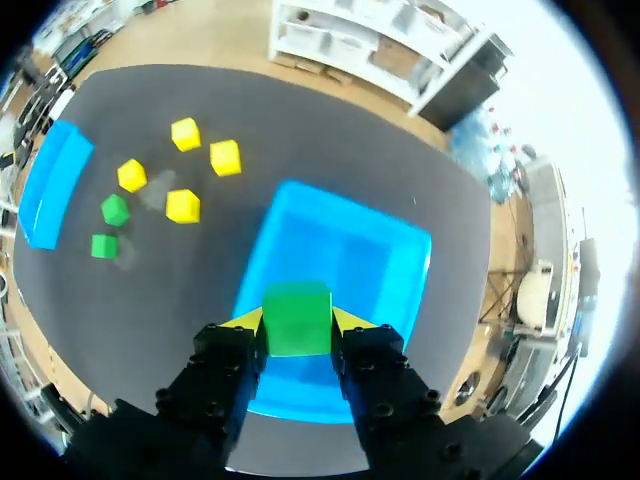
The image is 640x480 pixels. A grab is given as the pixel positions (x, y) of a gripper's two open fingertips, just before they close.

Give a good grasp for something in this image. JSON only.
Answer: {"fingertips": [[171, 143], [206, 132]]}

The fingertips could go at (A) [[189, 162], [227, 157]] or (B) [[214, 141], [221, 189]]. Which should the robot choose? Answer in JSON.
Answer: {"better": "B", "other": "finger_hits_object"}

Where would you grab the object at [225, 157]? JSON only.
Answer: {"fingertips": [[207, 165], [248, 158]]}

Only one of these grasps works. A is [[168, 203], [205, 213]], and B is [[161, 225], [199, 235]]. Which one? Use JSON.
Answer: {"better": "A", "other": "slips"}

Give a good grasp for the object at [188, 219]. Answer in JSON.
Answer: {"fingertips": [[184, 237], [187, 183]]}

